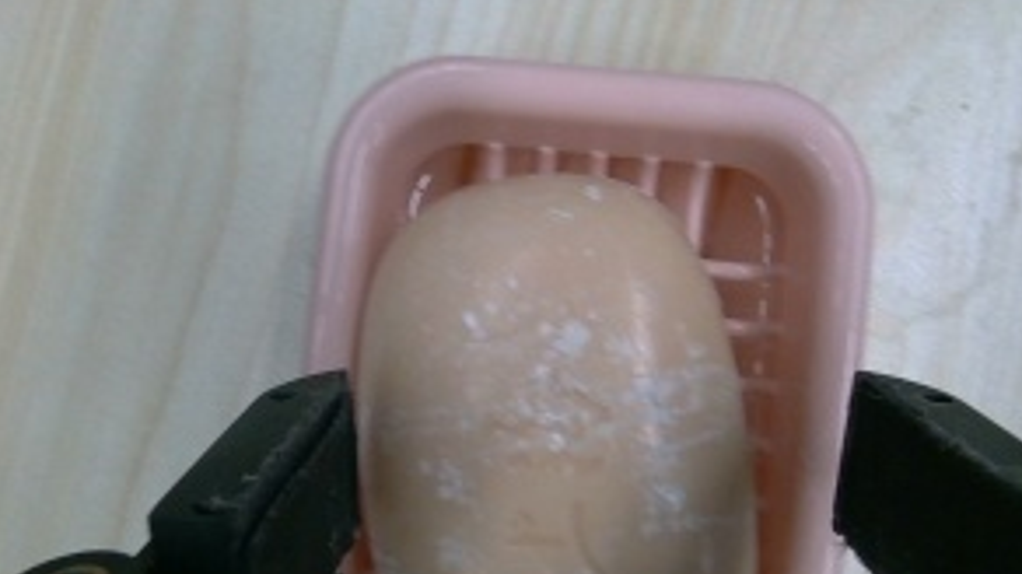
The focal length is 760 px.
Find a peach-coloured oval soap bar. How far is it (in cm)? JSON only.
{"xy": [554, 435], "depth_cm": 10.3}
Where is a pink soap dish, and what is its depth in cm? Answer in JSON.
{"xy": [726, 145], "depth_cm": 12.1}
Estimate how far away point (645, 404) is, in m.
0.103
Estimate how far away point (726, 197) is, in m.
0.129
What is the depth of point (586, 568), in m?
0.103
